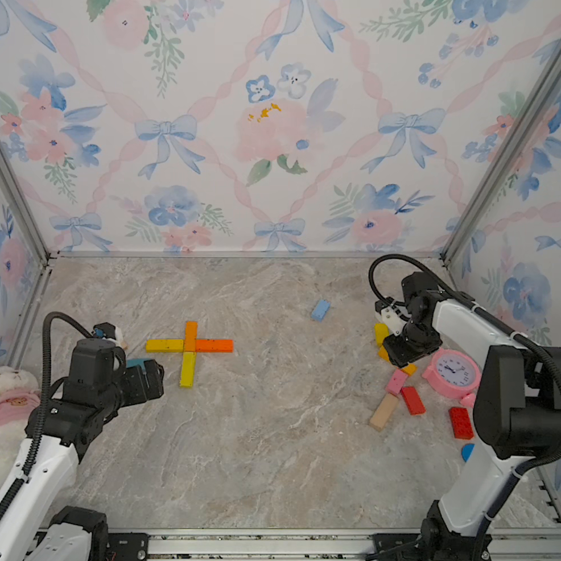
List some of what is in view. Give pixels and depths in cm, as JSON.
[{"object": "red-orange long block", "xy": [202, 345], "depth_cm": 102.2}, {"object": "amber orange long block", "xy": [192, 334], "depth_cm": 104.8}]
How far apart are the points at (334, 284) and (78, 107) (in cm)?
76.6
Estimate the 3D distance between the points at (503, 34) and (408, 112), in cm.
20.5
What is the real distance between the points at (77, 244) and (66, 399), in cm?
73.2
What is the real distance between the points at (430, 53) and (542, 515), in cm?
92.4
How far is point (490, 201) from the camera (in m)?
1.07
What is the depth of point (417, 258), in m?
1.24
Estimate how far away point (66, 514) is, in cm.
67.4
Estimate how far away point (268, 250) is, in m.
1.26
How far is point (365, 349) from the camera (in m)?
1.03
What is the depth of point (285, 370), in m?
1.00
